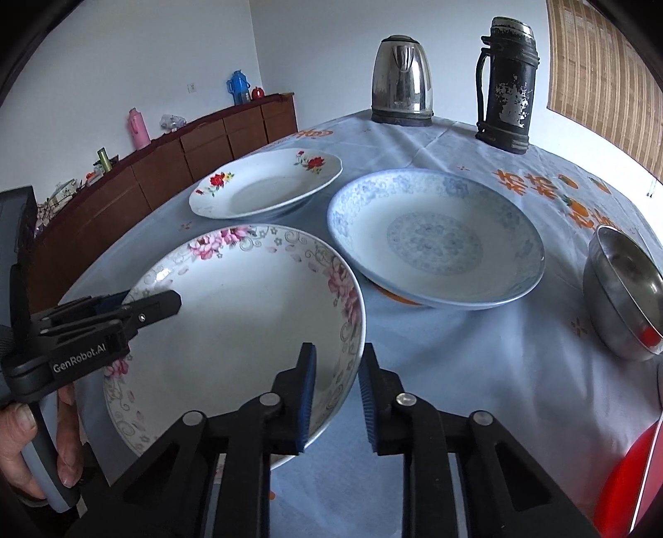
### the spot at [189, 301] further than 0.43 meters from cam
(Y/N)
N

